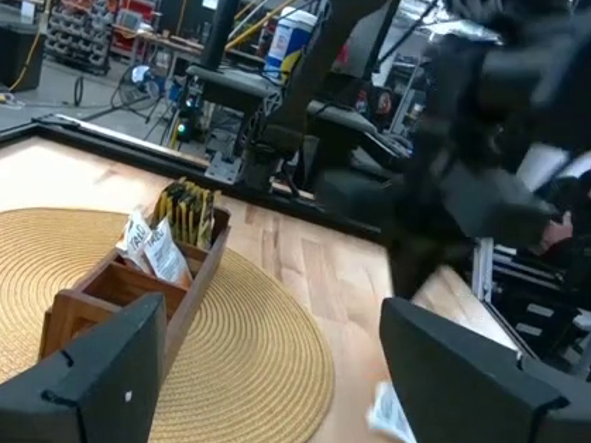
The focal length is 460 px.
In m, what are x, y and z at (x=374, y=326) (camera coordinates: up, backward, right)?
(-0.119, -0.526, 0.087)

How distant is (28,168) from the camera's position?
22.51 inches

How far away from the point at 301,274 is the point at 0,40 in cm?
408.4

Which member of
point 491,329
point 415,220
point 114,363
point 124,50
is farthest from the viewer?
point 124,50

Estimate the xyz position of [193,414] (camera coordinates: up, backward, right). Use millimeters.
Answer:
(-134, -306, -71)

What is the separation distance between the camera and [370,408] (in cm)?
38.8

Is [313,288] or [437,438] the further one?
[313,288]

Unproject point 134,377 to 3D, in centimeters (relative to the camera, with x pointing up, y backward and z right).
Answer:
(-2.7, -7.6, -2.8)

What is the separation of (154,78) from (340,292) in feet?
13.150

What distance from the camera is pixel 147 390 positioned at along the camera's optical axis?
8.4 centimetres

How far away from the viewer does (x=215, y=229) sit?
1.570ft

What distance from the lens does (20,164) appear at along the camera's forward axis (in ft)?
1.891

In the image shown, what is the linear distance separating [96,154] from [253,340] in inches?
18.39

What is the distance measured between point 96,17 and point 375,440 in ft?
14.802

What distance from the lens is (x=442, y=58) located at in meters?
0.339

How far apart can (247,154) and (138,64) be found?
153.84 inches

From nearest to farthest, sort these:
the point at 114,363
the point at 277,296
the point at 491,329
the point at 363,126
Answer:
1. the point at 114,363
2. the point at 277,296
3. the point at 491,329
4. the point at 363,126

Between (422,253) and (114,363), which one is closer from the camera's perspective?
(114,363)

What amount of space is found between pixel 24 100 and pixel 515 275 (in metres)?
3.928

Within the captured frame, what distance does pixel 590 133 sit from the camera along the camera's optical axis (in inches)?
11.48

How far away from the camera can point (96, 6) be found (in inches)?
154.06

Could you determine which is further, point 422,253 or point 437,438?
point 422,253

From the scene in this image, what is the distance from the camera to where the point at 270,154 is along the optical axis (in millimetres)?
740
